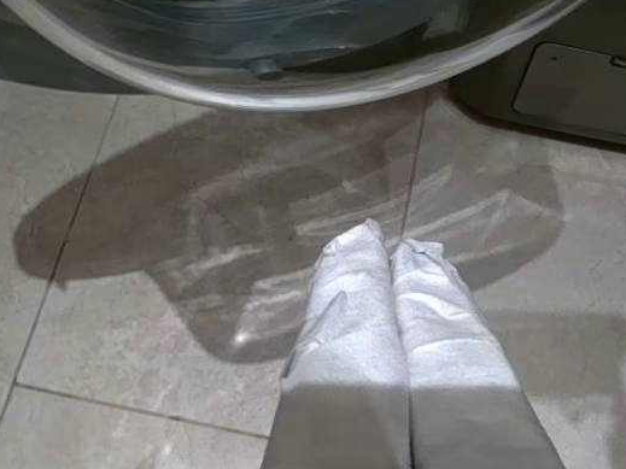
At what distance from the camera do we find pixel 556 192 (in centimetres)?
83.4

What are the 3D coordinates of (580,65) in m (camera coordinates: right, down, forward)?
(0.249, -0.156, 0.742)

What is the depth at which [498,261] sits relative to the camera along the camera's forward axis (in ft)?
2.612

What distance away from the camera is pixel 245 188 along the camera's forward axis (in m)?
0.829

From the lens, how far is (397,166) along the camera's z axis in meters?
0.844

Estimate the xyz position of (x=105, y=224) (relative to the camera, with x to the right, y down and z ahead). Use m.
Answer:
(-0.215, -0.009, 0.807)

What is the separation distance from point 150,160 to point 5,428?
311mm

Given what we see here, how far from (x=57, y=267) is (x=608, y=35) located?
56.5 cm

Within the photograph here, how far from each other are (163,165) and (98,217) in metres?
0.089

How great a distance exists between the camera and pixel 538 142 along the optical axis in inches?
33.89

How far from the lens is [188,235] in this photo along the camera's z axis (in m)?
0.803

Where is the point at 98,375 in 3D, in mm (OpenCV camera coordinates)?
(-206, 135, 734)

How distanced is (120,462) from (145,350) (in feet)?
0.358

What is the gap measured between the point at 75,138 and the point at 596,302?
573 millimetres

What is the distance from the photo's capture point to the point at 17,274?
2.559 ft

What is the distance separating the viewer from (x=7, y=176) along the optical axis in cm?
83.1

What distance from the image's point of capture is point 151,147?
0.850 metres
